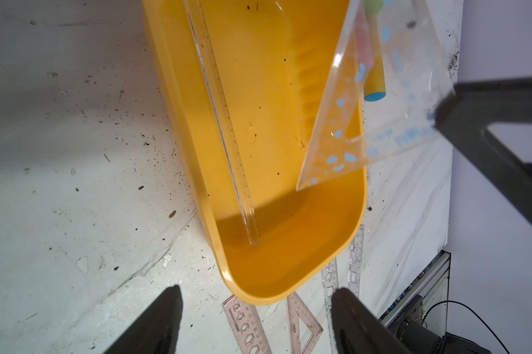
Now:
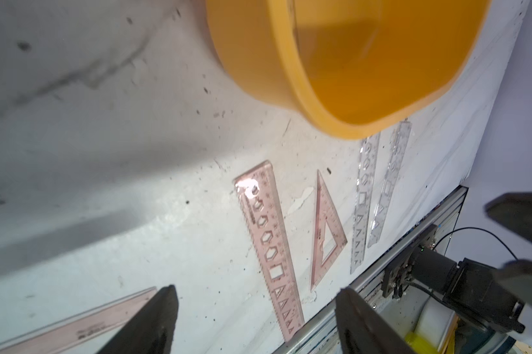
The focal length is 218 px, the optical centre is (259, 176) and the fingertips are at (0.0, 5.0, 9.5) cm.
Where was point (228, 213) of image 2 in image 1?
[219, 327]
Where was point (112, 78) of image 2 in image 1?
[153, 268]
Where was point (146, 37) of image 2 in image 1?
[171, 243]
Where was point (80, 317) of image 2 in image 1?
out of view
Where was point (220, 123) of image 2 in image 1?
[211, 272]
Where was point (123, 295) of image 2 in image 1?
out of view
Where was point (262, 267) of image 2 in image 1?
out of view
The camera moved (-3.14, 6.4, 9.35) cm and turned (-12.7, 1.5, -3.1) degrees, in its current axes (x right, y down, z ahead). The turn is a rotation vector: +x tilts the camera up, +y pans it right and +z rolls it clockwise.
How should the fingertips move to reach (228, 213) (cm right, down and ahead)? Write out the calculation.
In image 1: (219, 327)
Lens distortion: small, but non-square pixels can throw off triangulation
Depth by eye: about 14.9 cm
Right of the camera: about -2.1 cm
Down from the camera: about 2.3 cm
Offset = (right, down, depth) - fingertips = (-2.1, 2.3, 14.9) - (0.0, 5.0, 9.5) = (-2.1, -2.7, 5.4) cm
Is that point where the fingertips would close? no
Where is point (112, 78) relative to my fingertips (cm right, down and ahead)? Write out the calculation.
In image 1: (153, 268)
Lens distortion: small, but non-square pixels can throw off triangulation
Depth by eye: about 9.2 cm
Right of the camera: about -6.2 cm
Down from the camera: about -3.9 cm
Offset = (right, down, depth) - fingertips = (-6.2, -3.9, 9.2) - (0.0, 5.0, 9.5) = (-6.2, -8.9, -0.3) cm
Is that point where the fingertips would close? no
